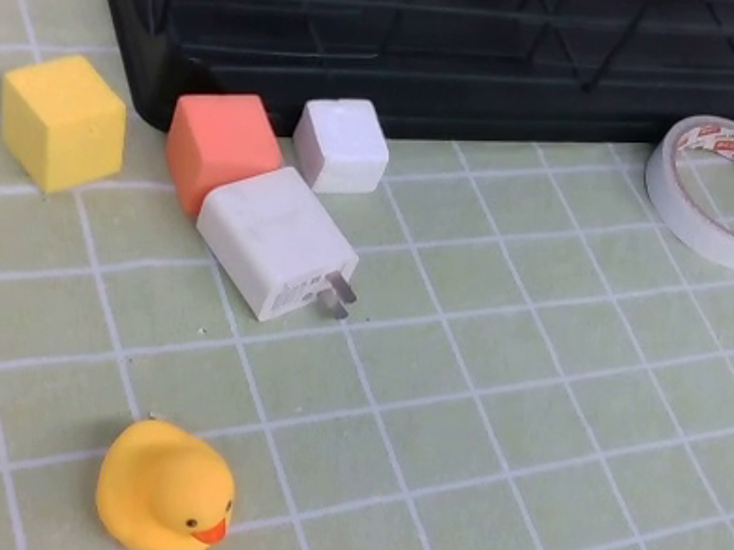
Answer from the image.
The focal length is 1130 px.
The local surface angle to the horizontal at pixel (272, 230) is 2°.
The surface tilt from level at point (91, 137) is 83°.
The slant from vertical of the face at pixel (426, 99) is 16°.
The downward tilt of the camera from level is 48°.
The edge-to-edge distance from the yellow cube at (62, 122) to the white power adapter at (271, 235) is 3.9 cm.
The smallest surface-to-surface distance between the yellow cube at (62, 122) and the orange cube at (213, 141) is 2.0 cm.
